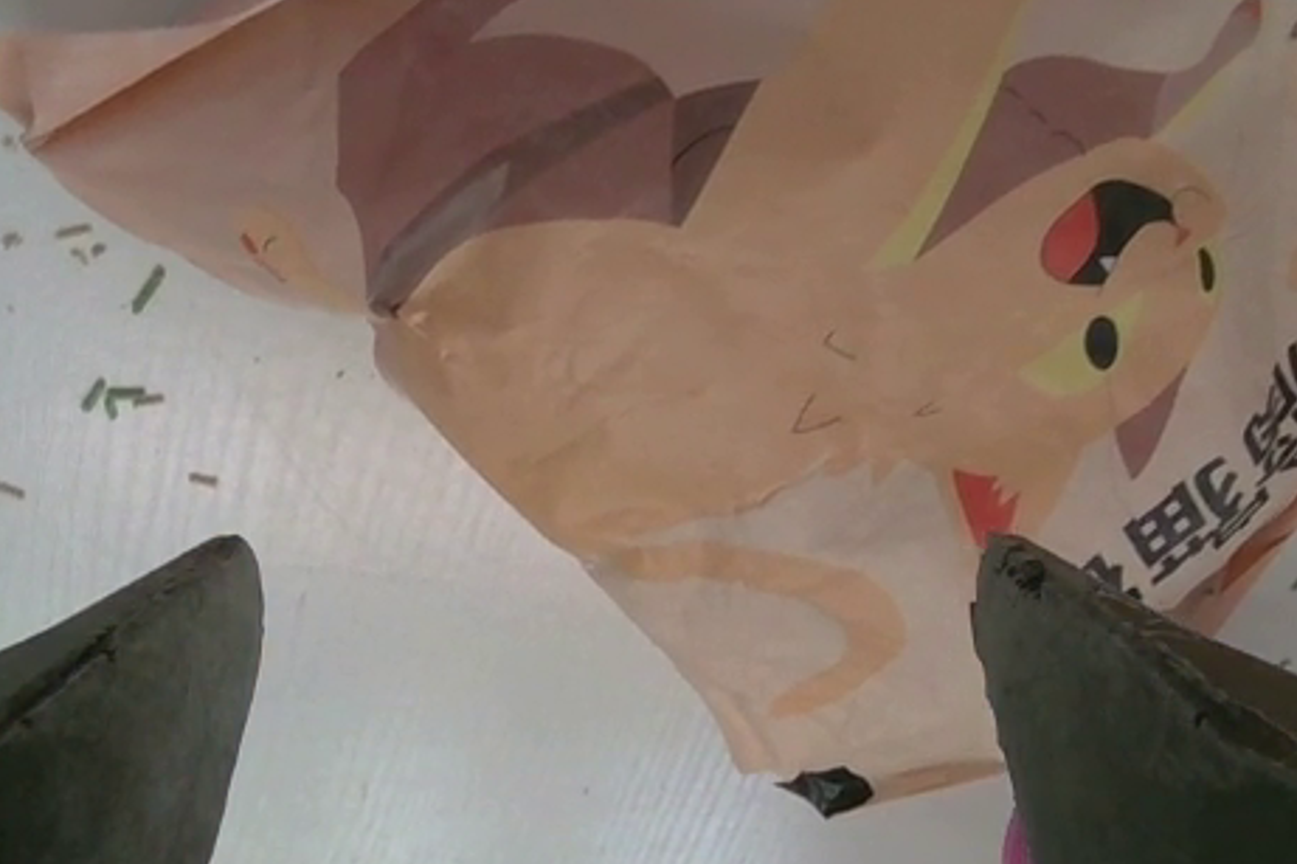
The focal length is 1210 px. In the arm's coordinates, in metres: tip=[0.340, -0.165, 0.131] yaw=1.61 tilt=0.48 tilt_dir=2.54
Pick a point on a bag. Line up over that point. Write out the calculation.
Bag: at (924, 133)
Going straight down, the gripper lands at: (498, 336)
Gap right in the image ≈ 0.068 m
Gap up in the image ≈ 0.033 m
Image right, in the arm's axes = (cos(yaw), sin(yaw)) = (cos(1.61), sin(1.61)) = (-0.039, 0.999)
Image up, in the arm's axes = (-sin(yaw), cos(yaw)) = (-0.999, -0.039)
Move = gap right × image right + gap up × image up = 0.068 × (-0.039, 0.999) + 0.033 × (-0.999, -0.039) = (-0.036, 0.067) m
New position = tip + move = (0.340, -0.165) + (-0.036, 0.067) = (0.304, -0.098) m
Distance to move = √((-0.036)² + 0.067²) = 0.076 m
Lined up before the move (within 0.02 m)? 0.076 ≥ 0.02, so no
